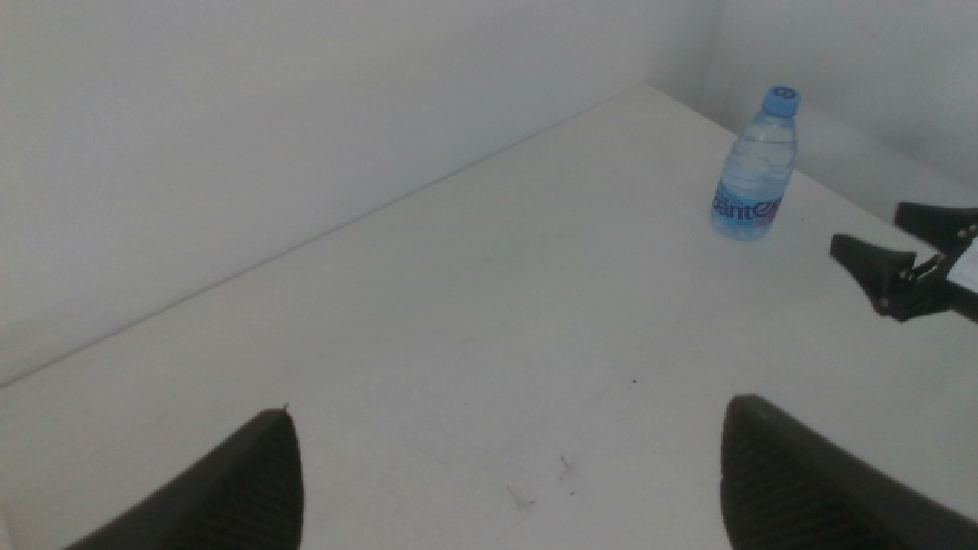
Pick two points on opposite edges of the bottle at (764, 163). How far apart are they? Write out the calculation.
True size: about 6.3 cm
Edge pixels: (731, 152), (791, 173)
Apparent size = sqrt((791 - 731)^2 + (173 - 152)^2) = 64 px
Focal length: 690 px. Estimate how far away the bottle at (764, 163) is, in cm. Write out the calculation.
Distance from the camera = focal length * true size / apparent size = 690 * 6.3 / 64 = 67.9 cm
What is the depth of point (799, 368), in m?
0.624
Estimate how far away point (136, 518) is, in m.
0.083
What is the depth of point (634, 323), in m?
0.666
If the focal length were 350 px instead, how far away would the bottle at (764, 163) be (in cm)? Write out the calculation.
Distance from the camera = focal length * true size / apparent size = 350 * 6.3 / 64 = 34.5 cm
